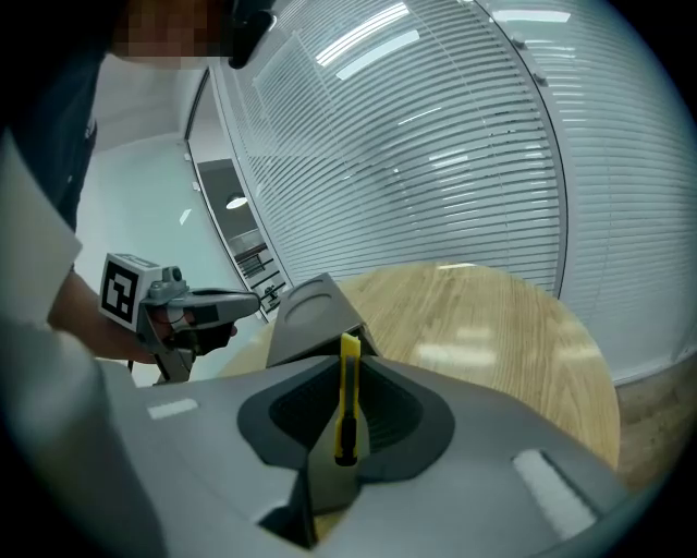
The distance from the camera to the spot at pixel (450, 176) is 331 mm.
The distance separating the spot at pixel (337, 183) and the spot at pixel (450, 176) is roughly 344 mm.
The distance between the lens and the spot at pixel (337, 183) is 506 mm.
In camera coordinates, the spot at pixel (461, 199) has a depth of 344 mm.
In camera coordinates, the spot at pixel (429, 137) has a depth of 310 mm.
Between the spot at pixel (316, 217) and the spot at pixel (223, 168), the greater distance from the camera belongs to the spot at pixel (223, 168).
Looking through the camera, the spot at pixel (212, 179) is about 1670 mm away.
